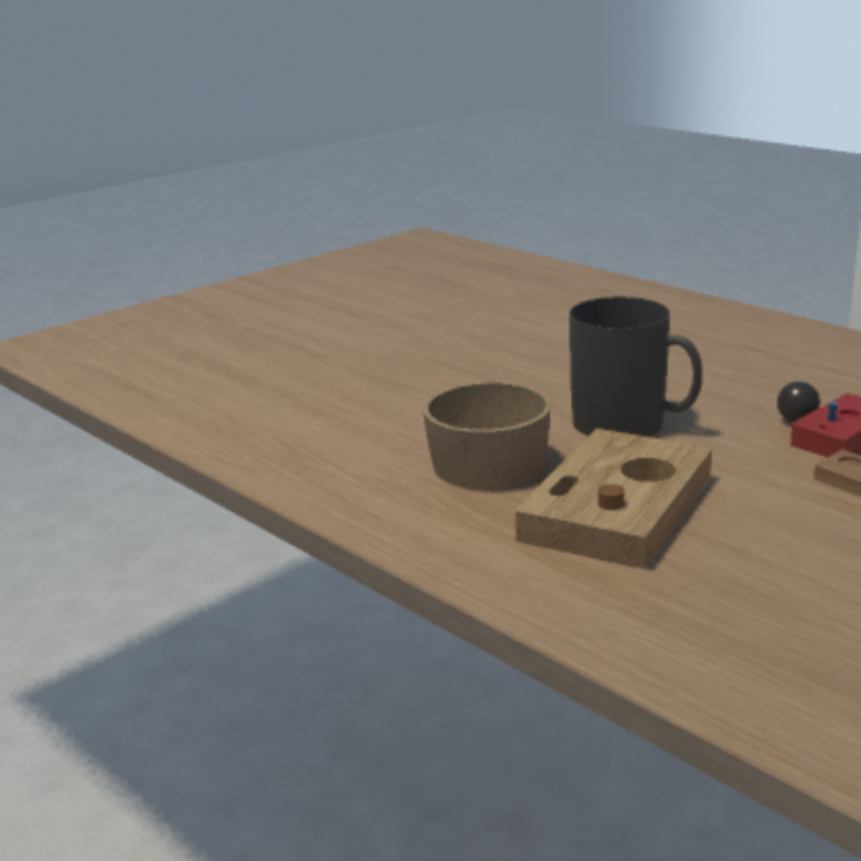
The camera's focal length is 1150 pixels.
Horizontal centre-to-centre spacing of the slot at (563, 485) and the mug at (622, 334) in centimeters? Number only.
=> 20.7
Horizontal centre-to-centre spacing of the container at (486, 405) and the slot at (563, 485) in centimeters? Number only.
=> 12.7
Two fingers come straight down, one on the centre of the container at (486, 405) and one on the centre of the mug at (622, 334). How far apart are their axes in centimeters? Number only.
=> 15.8
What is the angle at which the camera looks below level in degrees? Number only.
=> 24
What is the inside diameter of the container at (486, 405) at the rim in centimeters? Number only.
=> 10.9
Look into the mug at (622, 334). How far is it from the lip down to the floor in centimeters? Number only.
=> 11.4
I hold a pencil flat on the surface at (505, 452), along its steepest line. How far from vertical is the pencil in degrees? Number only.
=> 5
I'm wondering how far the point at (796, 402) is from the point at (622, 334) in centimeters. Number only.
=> 19.3
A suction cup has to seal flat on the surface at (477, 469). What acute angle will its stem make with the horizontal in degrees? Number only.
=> 8
